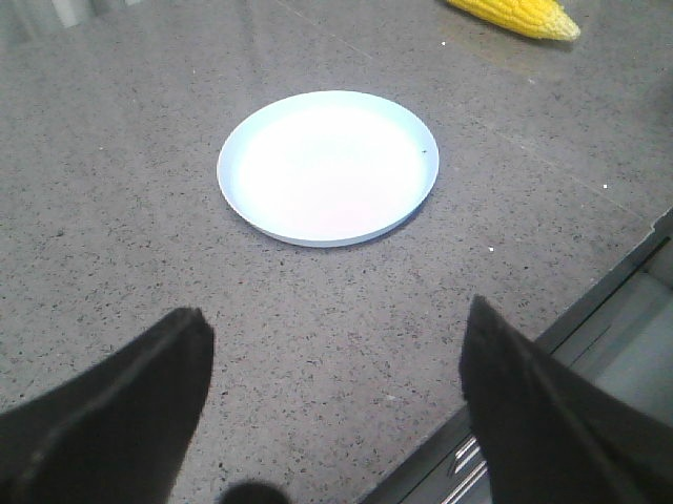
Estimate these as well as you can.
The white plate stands 2 cm high.
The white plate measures 18 cm across.
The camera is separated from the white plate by 44 cm.
